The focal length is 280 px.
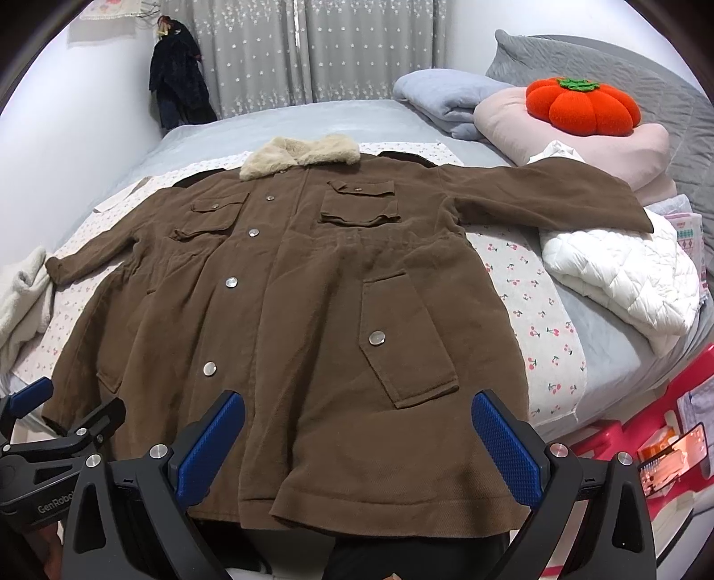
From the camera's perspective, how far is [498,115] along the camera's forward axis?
0.596 m

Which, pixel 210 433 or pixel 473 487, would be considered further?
pixel 473 487

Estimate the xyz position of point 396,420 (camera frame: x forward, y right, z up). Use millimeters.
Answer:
(204, 31, -86)

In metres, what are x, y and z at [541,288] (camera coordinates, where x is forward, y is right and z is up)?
(0.312, 0.249, 0.030)

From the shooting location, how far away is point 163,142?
987 millimetres

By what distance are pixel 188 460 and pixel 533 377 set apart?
0.298m

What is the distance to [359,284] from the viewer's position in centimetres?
29.3

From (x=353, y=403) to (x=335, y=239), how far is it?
0.691ft

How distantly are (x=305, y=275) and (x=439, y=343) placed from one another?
0.508 ft

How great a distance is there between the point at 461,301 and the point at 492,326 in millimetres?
43

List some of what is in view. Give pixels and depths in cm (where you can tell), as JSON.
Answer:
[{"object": "grey-blue folded blanket", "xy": [446, 98], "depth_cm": 70.1}, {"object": "orange pumpkin cushion", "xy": [583, 107]}, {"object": "bed", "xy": [286, 121], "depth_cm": 92.8}, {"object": "curtain", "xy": [313, 49]}, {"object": "pink pillow", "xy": [594, 147]}]

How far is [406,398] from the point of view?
214 millimetres

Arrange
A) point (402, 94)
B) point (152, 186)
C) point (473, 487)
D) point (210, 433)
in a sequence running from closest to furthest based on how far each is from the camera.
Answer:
point (210, 433), point (473, 487), point (152, 186), point (402, 94)

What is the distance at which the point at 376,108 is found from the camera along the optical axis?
1.074 metres

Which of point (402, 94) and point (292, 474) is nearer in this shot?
point (292, 474)

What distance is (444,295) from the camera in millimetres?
276

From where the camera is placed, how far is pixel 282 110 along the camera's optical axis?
1.109 m

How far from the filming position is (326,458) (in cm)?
18.8
